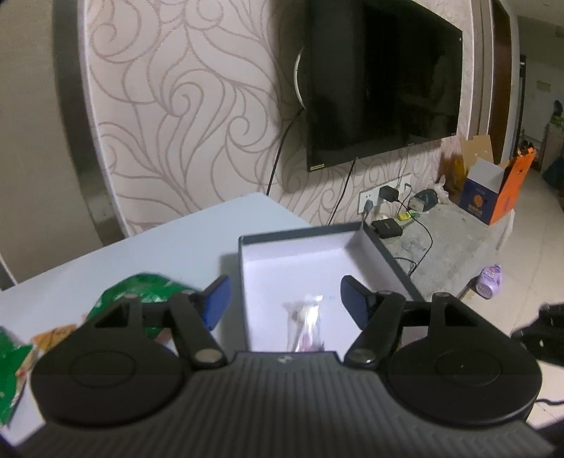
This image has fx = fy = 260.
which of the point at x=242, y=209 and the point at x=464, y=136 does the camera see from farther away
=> point at x=464, y=136
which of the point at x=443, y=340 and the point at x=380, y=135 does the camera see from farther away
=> point at x=380, y=135
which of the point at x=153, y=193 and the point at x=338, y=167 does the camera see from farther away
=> point at x=338, y=167
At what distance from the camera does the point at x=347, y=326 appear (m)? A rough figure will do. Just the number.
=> 0.25
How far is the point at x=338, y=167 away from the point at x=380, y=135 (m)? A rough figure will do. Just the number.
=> 0.16
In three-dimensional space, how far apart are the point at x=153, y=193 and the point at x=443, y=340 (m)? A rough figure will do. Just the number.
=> 0.58
